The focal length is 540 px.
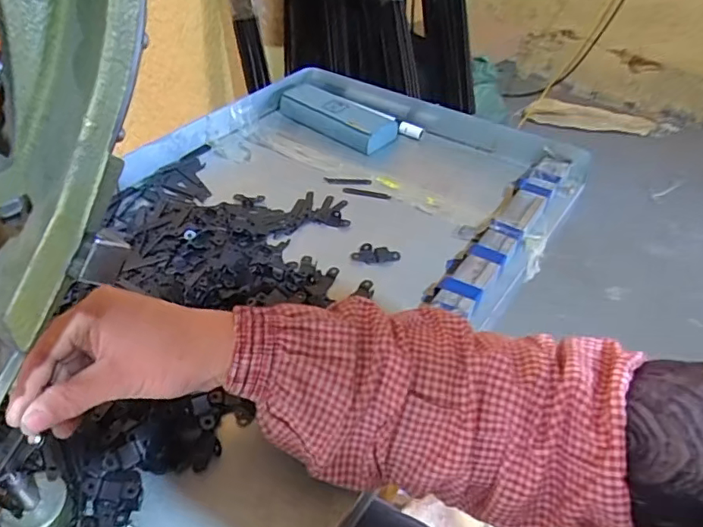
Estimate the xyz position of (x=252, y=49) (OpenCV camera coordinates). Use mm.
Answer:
(-273, -583, 1453)

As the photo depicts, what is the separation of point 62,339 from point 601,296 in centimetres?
175.3

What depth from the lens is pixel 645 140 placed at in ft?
8.24

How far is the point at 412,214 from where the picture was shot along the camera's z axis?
0.59 metres

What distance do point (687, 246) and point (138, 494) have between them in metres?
2.07

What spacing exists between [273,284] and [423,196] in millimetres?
234

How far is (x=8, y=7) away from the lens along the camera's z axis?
0.18 metres

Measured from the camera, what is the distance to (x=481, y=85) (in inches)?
78.18

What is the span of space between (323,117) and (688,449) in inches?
21.25

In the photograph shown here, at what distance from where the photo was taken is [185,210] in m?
0.55

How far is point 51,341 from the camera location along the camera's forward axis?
0.957 feet

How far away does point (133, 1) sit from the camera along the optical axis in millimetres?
193

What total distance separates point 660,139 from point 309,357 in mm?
2669

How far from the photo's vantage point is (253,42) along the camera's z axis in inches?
56.18

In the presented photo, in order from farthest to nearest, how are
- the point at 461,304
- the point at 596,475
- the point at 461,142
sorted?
1. the point at 461,142
2. the point at 461,304
3. the point at 596,475

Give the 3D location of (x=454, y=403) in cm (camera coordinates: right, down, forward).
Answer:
(6.1, 8.5, 33.9)

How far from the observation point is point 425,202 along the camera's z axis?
610mm

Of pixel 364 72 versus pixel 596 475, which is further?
pixel 364 72

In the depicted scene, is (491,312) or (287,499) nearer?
(287,499)

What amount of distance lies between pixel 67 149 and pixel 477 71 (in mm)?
1898

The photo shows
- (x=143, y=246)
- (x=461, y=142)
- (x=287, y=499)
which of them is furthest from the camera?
(x=461, y=142)

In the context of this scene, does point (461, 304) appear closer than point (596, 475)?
No

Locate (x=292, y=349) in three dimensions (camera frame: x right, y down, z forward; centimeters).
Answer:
(-3.5, 5.0, 31.6)
